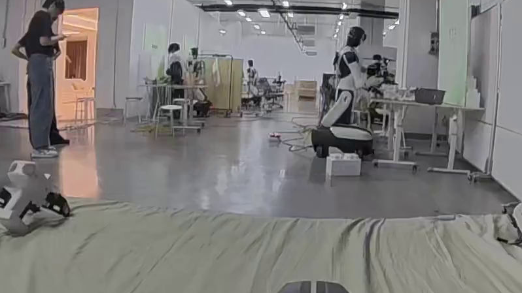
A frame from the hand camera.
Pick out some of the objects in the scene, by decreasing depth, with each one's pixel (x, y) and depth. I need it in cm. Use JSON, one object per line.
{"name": "white humanoid robot", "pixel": [251, 97], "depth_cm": 706.4}
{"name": "white humanoid robot", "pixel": [335, 129], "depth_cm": 423.7}

